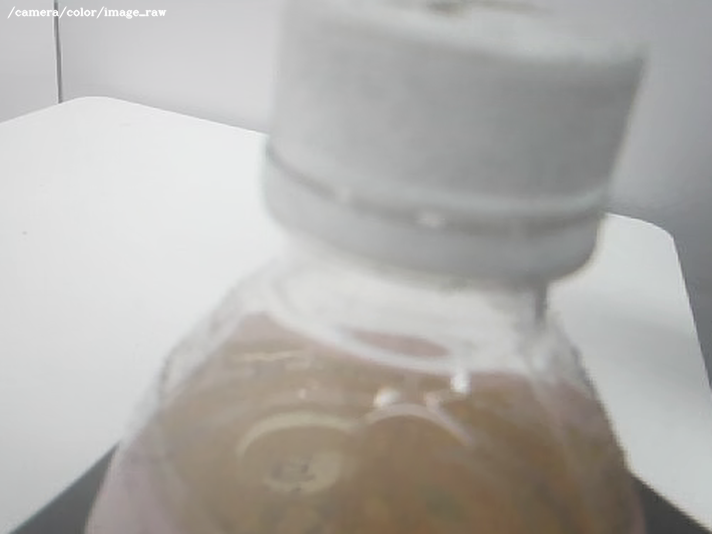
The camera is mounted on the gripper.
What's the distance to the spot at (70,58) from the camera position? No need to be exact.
About 29 in.
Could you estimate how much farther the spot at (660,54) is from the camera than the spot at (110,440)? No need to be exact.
The gap is 10 in.
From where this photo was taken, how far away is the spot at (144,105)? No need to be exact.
I'd say 28 in.
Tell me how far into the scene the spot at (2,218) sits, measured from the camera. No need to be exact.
Maybe 18 in.
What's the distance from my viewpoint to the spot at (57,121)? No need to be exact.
Somewhere near 25 in.
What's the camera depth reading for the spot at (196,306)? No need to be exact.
I'd estimate 16 in.
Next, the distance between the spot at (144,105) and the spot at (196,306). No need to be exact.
Around 15 in.
